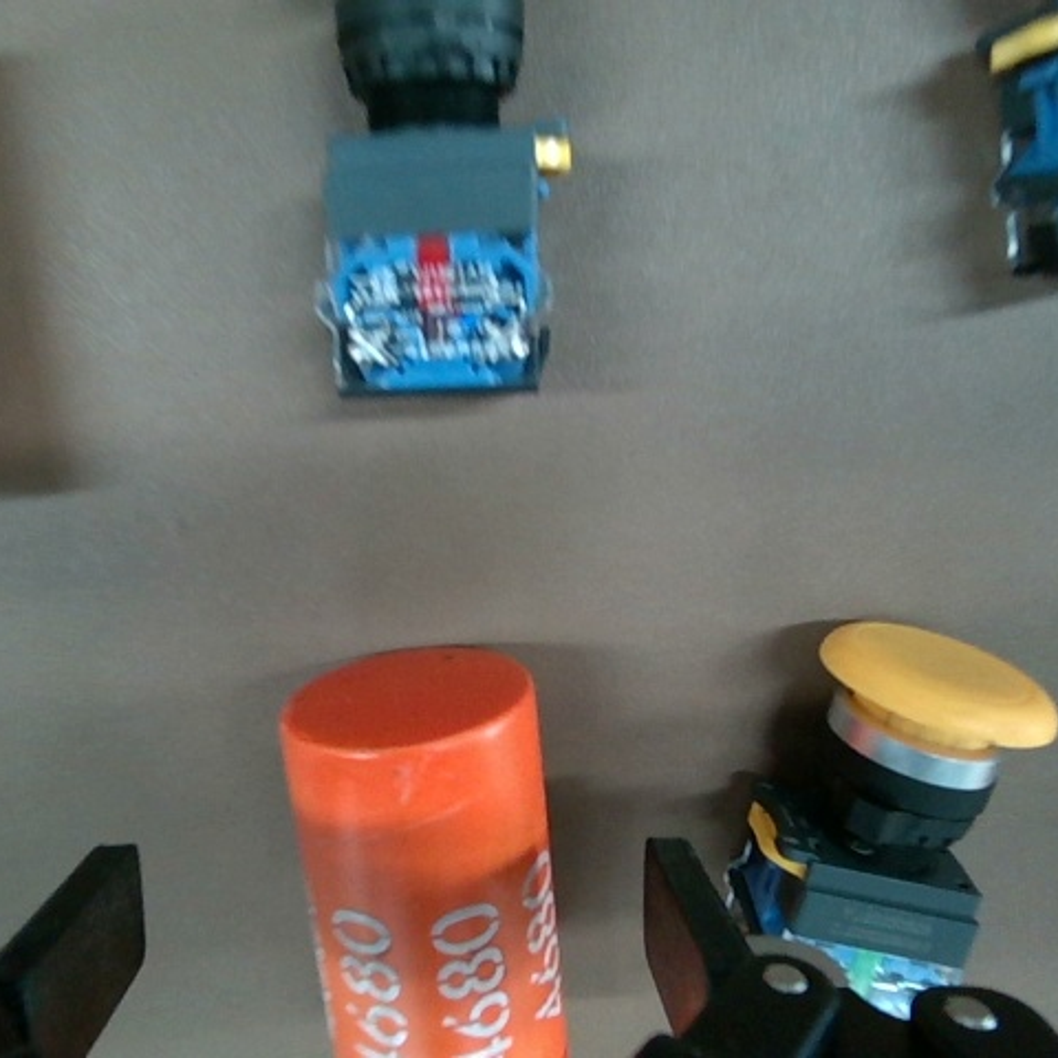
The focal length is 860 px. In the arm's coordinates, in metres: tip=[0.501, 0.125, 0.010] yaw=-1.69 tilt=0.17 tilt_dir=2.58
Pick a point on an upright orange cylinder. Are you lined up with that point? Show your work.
Upright orange cylinder: pixel (419, 838)
Where the gripper would land: (398, 861)
Error right in the image ≈ 0.008 m
Error up in the image ≈ 0.019 m
Image right, in the arm's axes = (cos(yaw), sin(yaw)) = (cos(-1.69), sin(-1.69)) = (-0.119, -0.993)
Image up, in the arm's axes = (-sin(yaw), cos(yaw)) = (0.993, -0.119)
Move = error right · image right + error up · image up = 0.008 · (-0.119, -0.993) + 0.019 · (0.993, -0.119) = (0.018, -0.010) m
New position = tip + move = (0.501, 0.125) + (0.018, -0.010) = (0.519, 0.115) m
Distance to move = √(0.018² + (-0.010)²) = 0.021 m
Lined up (within 0.02 m)? 0.021 ≥ 0.02, so no
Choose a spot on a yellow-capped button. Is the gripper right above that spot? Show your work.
Yellow-capped button: pixel (909, 799)
Where the gripper would land: (398, 861)
Error right in the image ≈ 0.090 m
Error up in the image ≈ 0.019 m
Image right, in the arm's axes = (cos(yaw), sin(yaw)) = (cos(-1.69), sin(-1.69)) = (-0.119, -0.993)
Image up, in the arm's axes = (-sin(yaw), cos(yaw)) = (0.993, -0.119)
Move = error right · image right + error up · image up = 0.090 · (-0.119, -0.993) + 0.019 · (0.993, -0.119) = (0.008, -0.092) m
New position = tip + move = (0.501, 0.125) + (0.008, -0.092) = (0.509, 0.033) m
Distance to move = √(0.008² + (-0.092)²) = 0.092 m
Lined up (within 0.02 m)? 0.092 ≥ 0.02, so no
